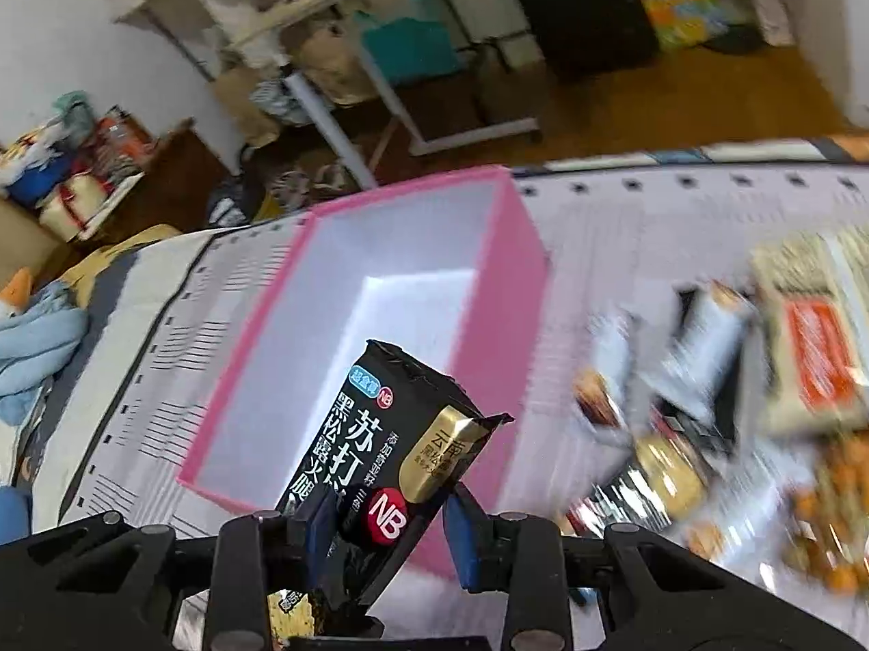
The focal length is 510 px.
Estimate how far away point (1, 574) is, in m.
0.13
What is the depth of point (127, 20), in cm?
130.8
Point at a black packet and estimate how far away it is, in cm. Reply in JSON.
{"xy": [399, 433], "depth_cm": 12.6}
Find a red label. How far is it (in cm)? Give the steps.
Pixel: (388, 516)
Opposite edges: (383, 488), (390, 544)
Size in the image = sqrt((390 - 383)^2 + (544 - 488)^2) = 56 px
True size: about 1.4 cm
Depth = focal length * true size / size in the image = 510 * 1.4 / 56 = 12.8 cm
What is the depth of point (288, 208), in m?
1.54
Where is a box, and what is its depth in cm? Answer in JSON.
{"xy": [437, 266], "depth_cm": 47.8}
